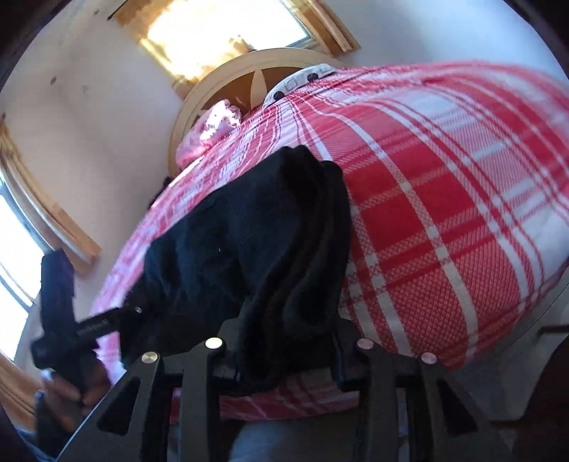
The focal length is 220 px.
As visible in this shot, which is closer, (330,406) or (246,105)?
(330,406)

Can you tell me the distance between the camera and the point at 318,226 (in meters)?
0.108

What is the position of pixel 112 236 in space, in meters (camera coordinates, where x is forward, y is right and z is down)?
(1.518, -1.582, -0.065)

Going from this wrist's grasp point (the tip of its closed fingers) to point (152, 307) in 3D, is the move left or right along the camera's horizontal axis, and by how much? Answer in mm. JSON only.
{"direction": "left", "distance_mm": 121}

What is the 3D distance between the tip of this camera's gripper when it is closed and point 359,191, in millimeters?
87

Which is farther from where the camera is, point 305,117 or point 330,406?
point 305,117

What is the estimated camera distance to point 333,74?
1096mm

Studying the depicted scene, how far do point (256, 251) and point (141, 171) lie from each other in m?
2.439

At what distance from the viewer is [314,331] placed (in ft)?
0.269

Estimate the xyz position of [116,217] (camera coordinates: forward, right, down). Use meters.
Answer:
(1.614, -1.637, -0.253)

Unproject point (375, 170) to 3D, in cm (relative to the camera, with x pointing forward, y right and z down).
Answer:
(14.0, 6.3, -5.2)

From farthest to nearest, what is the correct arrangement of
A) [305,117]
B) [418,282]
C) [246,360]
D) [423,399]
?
[305,117] → [418,282] → [246,360] → [423,399]

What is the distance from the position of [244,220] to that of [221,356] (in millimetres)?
77

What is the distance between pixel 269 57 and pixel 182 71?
0.777 m

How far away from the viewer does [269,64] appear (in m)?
1.340

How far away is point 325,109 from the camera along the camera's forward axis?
0.438 metres

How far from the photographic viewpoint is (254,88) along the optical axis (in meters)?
1.482

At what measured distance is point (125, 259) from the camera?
0.627 meters

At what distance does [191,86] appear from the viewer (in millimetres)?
1410

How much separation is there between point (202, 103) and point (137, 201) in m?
1.242

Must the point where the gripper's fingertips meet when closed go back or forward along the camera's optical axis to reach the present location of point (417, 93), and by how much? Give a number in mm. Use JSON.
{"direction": "forward", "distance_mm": 35}

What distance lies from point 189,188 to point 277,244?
63.1cm

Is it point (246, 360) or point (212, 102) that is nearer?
point (246, 360)

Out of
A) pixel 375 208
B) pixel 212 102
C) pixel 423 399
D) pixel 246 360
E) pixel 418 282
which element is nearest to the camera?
pixel 423 399

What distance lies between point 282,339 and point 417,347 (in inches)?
2.50

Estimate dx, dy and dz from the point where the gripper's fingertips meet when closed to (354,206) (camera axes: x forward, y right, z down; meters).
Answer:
(0.005, 0.042, -0.060)

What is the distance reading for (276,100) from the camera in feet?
4.117
